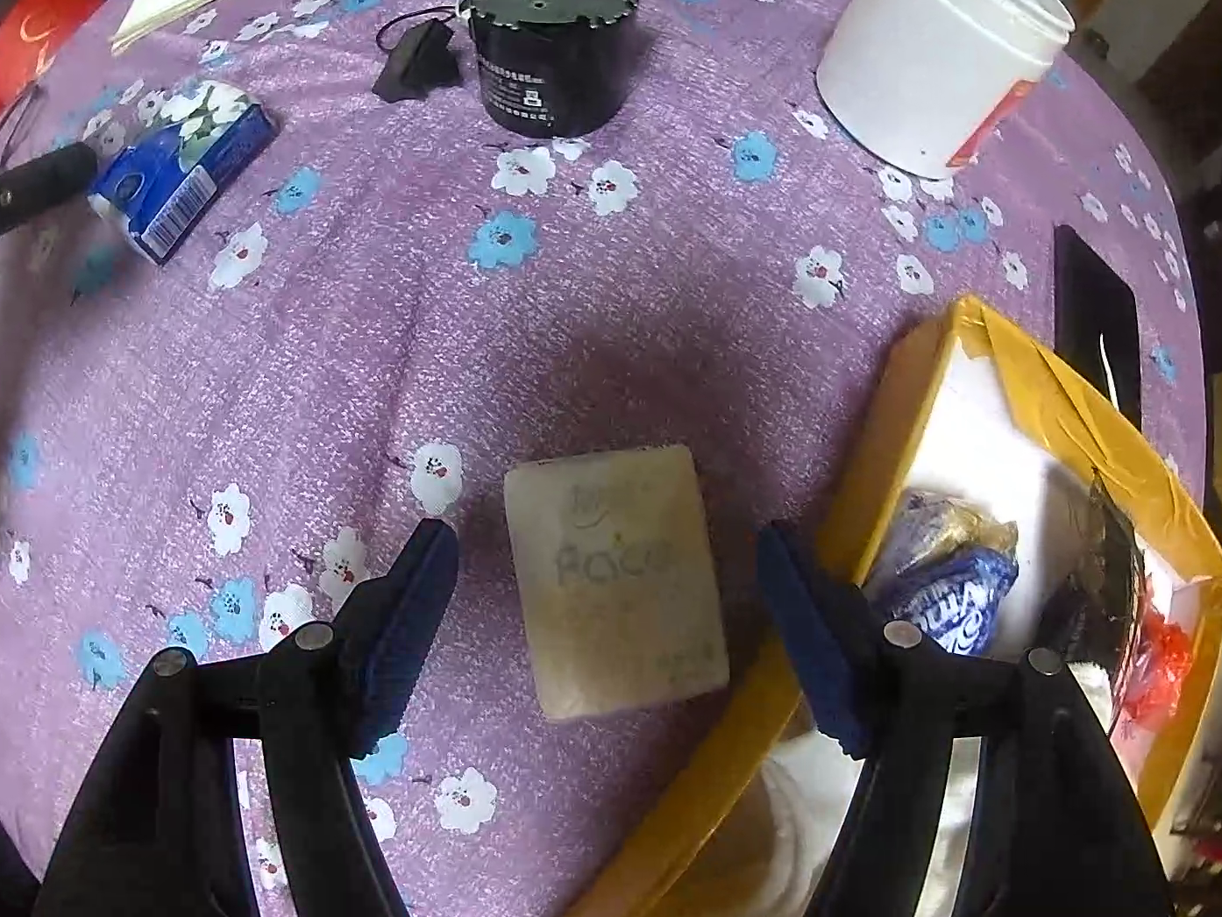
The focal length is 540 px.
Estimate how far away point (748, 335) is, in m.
0.164
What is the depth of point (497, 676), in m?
0.128
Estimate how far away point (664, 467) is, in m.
0.132
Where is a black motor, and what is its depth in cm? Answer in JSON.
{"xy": [550, 44], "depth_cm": 14.1}
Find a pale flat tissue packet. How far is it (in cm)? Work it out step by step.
Pixel: (615, 579)
Edges: (519, 596), (714, 564)
Apparent size = √((714 - 519)² + (596 - 564)²) = 198 px
Physical size ≈ 4.7 cm
Distance = focal length · physical size / apparent size = 540 · 4.7 / 198 = 12.8 cm
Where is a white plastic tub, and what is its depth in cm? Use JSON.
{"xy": [940, 39], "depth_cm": 13.6}
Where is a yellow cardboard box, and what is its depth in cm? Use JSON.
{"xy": [1019, 399], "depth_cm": 13.7}
